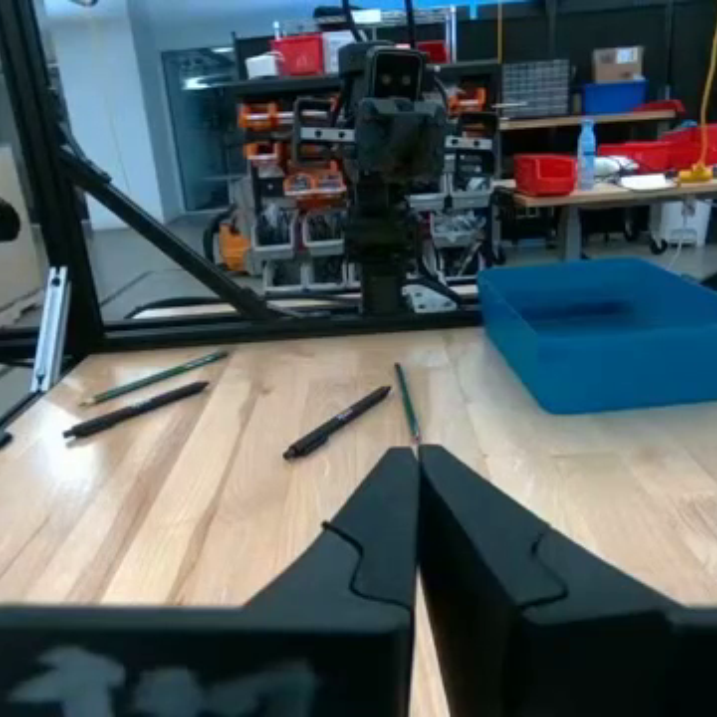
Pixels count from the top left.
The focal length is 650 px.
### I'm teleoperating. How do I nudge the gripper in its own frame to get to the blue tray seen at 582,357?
168 millimeters to the right; 116 millimeters down; 372 millimeters forward.

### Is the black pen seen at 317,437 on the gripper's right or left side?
Left.

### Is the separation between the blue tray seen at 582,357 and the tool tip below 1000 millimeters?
Yes.

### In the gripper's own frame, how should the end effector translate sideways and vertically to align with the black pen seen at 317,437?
37 millimeters to the left; 178 millimeters down.

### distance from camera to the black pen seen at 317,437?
507 millimeters.

